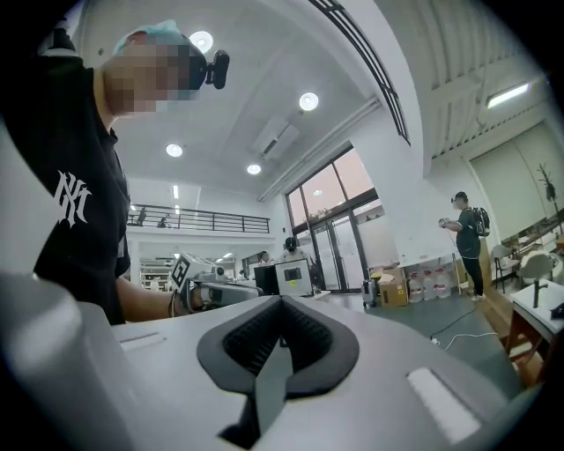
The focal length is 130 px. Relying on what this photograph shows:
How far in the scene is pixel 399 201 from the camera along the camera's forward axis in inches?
97.51

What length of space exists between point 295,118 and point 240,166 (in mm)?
3026

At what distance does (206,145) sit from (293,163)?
334.0 cm

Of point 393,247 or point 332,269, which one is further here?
point 332,269

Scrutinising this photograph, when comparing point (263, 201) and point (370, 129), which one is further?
point (263, 201)

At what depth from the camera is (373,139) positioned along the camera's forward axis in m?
2.854

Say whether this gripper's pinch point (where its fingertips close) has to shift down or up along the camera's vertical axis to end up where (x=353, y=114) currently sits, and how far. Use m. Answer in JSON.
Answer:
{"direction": "up", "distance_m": 3.349}

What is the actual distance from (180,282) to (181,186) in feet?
21.300

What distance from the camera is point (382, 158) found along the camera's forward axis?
2.728 metres

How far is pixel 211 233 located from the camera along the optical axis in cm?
466.8

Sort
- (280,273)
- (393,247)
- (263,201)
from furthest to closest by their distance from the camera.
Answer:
1. (263,201)
2. (393,247)
3. (280,273)

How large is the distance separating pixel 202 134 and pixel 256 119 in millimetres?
1934

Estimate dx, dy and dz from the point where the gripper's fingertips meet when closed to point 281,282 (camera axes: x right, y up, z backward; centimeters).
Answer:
(2.1, -59.3, -148.1)

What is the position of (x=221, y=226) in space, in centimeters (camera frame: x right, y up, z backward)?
(-240.7, 13.7, -520.4)

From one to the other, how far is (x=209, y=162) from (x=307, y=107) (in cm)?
419.2

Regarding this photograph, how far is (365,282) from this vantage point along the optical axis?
2.442m

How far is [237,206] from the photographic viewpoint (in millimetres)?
5946

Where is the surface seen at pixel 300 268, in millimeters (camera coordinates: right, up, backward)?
(253, -470, -1599)

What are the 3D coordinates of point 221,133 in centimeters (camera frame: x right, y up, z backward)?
(-202.2, 333.7, -378.5)

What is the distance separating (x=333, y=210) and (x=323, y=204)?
52.9cm

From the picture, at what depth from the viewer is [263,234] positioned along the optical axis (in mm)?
6068

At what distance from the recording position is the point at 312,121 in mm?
3700

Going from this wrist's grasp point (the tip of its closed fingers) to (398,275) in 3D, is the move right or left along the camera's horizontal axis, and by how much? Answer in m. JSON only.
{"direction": "right", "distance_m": 2.383}

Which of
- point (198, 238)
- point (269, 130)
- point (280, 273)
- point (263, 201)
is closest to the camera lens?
point (280, 273)

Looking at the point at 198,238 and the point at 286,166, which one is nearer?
the point at 198,238

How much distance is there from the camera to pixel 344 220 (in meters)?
3.939

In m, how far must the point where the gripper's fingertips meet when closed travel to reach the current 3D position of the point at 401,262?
3.522
